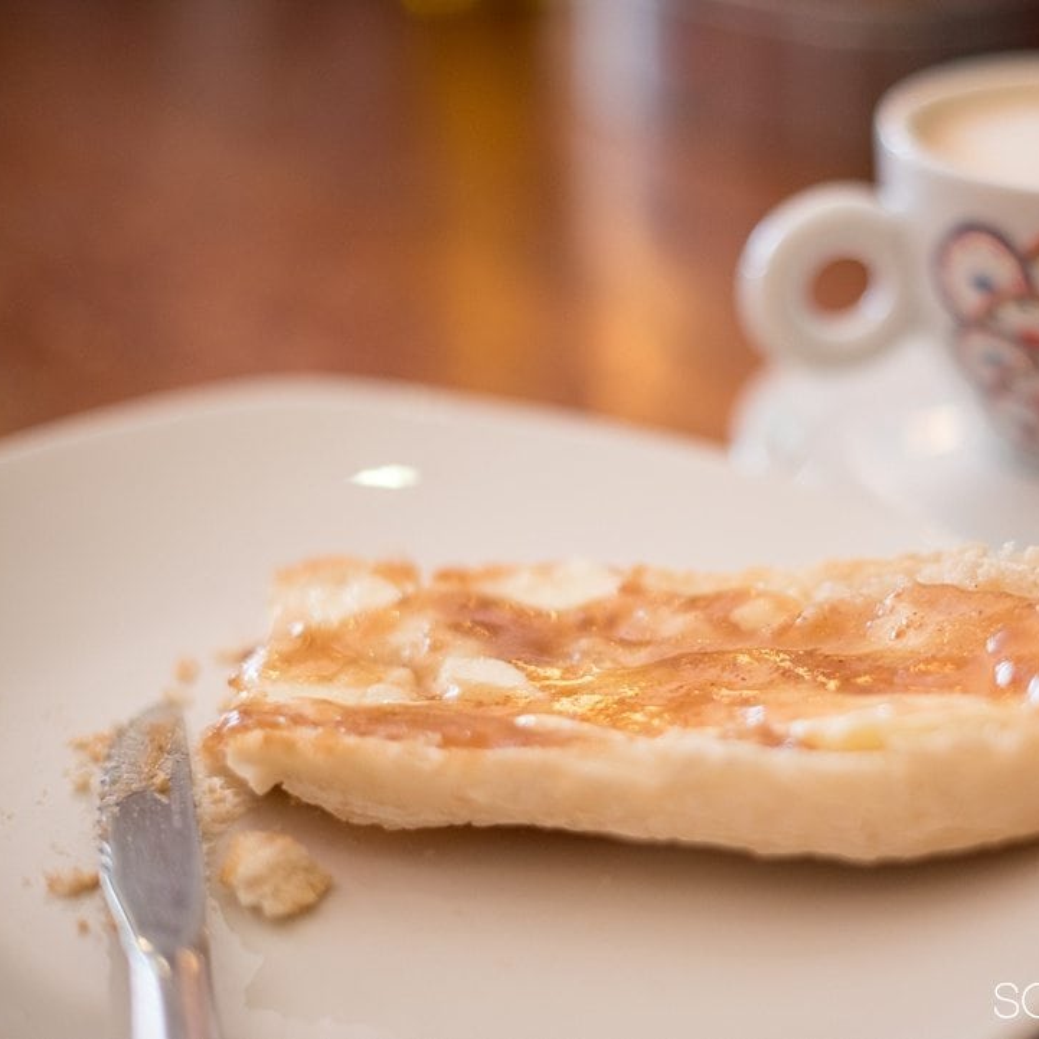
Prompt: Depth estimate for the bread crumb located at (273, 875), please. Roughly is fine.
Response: 29 centimeters

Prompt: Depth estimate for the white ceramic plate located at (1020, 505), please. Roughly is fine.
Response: 42 centimeters

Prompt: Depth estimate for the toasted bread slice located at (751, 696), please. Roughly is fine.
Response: 30 centimeters

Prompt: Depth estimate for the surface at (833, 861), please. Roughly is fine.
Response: 30 centimeters

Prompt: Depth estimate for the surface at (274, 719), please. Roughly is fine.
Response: 30 centimeters

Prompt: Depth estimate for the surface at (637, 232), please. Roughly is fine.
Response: 58 centimeters

